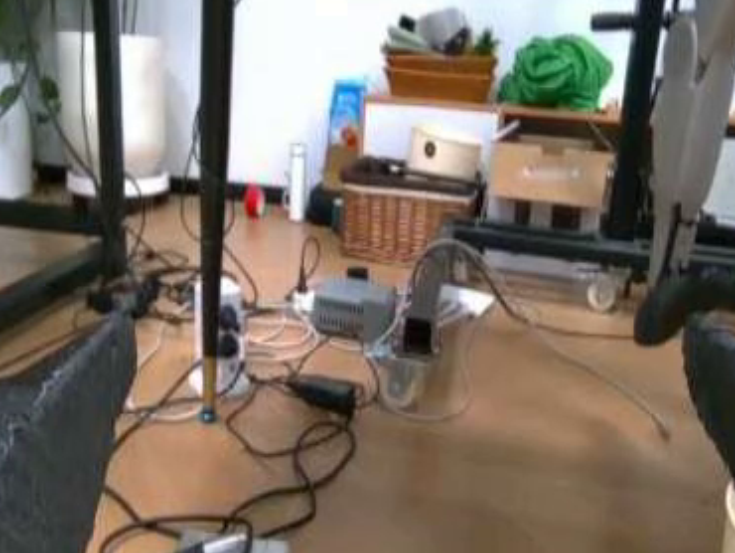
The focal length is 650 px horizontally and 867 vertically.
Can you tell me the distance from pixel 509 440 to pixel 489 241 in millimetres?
753

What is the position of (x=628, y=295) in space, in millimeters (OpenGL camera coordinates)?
(816, -48, -2033)

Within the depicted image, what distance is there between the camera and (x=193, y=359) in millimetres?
1389

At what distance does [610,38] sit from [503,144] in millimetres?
706

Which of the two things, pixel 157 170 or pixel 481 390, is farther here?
pixel 157 170

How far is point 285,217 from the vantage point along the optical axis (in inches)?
103.19

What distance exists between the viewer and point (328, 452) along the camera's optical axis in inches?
43.69

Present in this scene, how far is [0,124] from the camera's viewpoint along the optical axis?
2.510m

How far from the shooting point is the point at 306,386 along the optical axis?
1268 millimetres

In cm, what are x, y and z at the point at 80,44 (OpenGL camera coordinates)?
(-107.1, 64.6, -240.6)

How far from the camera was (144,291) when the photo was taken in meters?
1.668

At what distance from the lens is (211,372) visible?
1.143 meters

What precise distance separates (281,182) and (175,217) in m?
0.498

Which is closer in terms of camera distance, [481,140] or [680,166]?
[680,166]

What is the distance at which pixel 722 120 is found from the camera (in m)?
1.060

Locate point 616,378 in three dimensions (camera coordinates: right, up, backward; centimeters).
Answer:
(56.7, -17.6, -147.3)

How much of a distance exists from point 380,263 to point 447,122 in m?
0.470

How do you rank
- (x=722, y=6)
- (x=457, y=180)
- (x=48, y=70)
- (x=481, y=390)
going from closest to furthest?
1. (x=722, y=6)
2. (x=481, y=390)
3. (x=457, y=180)
4. (x=48, y=70)

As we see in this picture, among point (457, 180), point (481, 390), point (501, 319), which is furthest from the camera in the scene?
point (457, 180)

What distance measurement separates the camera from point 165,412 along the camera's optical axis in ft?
3.900

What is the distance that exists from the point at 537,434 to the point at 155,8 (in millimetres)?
2297

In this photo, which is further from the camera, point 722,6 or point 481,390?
point 481,390

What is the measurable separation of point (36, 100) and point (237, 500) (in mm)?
2299
